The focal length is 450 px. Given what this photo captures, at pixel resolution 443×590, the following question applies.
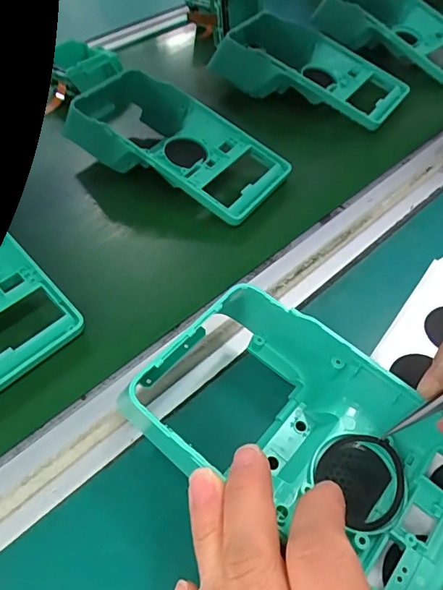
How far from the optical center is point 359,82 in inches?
16.92

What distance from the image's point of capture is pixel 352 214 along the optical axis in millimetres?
327

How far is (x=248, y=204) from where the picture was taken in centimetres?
33.4

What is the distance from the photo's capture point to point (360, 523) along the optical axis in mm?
169

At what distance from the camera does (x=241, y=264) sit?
31.5cm

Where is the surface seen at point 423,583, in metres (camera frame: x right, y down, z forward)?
(0.067, 0.097, 0.150)

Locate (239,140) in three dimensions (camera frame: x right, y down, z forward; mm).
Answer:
(14, -126, 368)

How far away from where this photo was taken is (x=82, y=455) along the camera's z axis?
0.220 meters

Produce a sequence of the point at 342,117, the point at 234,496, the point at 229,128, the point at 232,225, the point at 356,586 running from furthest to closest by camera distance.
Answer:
the point at 342,117 > the point at 229,128 > the point at 232,225 > the point at 234,496 > the point at 356,586

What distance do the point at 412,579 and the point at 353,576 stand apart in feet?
0.177

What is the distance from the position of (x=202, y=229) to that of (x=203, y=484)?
0.702 ft

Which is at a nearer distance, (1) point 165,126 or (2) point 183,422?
(2) point 183,422

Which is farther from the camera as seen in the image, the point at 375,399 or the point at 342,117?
the point at 342,117

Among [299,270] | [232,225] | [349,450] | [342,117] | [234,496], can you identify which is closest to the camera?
[234,496]

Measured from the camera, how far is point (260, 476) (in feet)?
0.490

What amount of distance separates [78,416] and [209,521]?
0.389 ft

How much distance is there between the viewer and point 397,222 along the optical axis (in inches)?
12.42

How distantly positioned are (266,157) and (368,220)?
0.101 meters

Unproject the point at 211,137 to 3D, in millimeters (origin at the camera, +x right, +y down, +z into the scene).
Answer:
(-9, -136, 388)

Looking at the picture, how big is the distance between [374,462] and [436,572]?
43 mm

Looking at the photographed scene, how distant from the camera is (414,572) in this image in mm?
153

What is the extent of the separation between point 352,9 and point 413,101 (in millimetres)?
119

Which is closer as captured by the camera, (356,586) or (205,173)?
(356,586)
